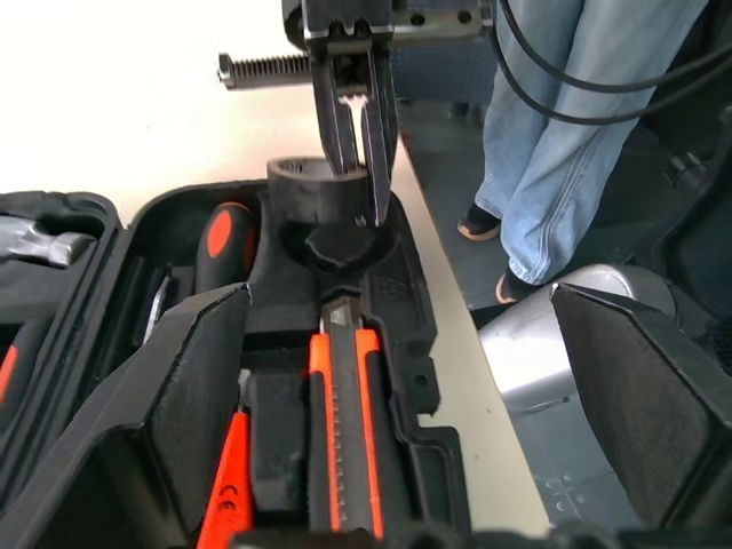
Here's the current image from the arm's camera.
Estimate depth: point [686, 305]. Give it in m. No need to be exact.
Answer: 0.38 metres
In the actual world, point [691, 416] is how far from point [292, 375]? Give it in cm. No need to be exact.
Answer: 14 centimetres
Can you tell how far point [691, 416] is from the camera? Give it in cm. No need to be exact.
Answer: 6 centimetres
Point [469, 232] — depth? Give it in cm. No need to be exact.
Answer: 126 centimetres
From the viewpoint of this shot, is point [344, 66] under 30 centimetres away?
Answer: yes
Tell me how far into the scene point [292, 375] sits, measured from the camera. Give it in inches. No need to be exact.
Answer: 7 inches
